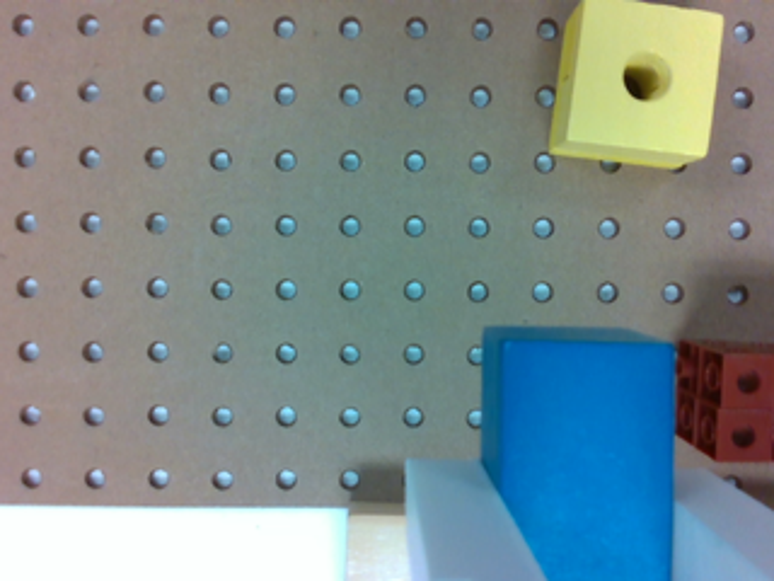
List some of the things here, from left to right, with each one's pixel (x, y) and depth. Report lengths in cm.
1. yellow wooden block: [637, 81], 28.1 cm
2. red block: [685, 429], 28.6 cm
3. red block: [688, 354], 28.4 cm
4. red block: [721, 434], 26.1 cm
5. red block: [729, 376], 25.8 cm

